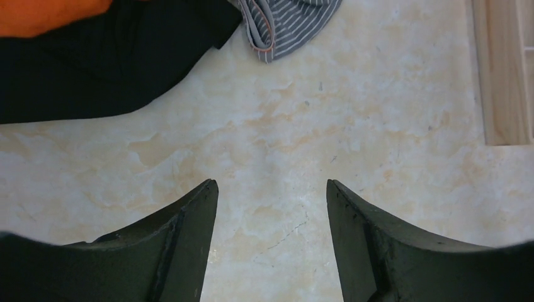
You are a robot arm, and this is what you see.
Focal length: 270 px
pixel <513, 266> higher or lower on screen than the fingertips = lower
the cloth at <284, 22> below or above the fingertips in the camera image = above
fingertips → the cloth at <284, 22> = 19.8 cm
